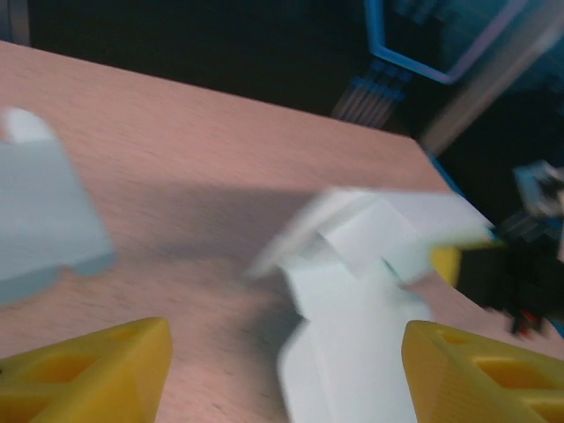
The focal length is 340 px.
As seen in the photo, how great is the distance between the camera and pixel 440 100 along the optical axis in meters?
0.734

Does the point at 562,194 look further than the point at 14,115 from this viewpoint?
No

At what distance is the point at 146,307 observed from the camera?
0.943 feet

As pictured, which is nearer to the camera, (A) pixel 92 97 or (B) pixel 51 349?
(B) pixel 51 349

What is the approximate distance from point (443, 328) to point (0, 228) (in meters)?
0.327

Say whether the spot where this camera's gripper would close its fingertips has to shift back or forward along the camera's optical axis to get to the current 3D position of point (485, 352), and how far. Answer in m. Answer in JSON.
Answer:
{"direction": "back", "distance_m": 0.022}

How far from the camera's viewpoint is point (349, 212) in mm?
215

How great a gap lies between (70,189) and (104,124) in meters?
0.112

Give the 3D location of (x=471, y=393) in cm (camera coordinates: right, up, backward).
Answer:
(3.4, -3.3, -6.1)

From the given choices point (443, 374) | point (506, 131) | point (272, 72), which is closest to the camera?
point (443, 374)

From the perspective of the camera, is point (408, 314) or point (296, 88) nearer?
point (408, 314)

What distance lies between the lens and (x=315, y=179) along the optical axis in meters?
0.520

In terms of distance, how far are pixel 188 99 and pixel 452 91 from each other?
1.811 feet

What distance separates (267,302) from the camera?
0.343 m

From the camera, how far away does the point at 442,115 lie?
767mm

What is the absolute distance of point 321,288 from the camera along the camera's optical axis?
292 mm

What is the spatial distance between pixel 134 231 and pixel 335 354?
0.215 metres

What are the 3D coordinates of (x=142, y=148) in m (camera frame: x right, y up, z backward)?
(-0.164, 0.073, -0.402)

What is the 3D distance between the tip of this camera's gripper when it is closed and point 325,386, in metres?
0.198

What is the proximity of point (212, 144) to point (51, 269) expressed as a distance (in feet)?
0.832

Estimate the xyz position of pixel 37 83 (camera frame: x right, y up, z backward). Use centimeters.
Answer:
(-28.3, 14.8, -39.3)

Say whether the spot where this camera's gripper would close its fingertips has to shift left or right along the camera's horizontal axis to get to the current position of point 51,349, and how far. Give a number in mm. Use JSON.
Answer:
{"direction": "left", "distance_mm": 50}

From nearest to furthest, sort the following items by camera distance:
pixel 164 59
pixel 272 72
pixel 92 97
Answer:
pixel 92 97, pixel 164 59, pixel 272 72

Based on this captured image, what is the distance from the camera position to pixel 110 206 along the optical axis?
0.333 m

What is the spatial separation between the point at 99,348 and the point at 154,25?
0.486 meters

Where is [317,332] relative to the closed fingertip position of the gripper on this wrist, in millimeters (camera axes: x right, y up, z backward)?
(27, -62, -178)

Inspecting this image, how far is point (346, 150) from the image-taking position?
0.623 m
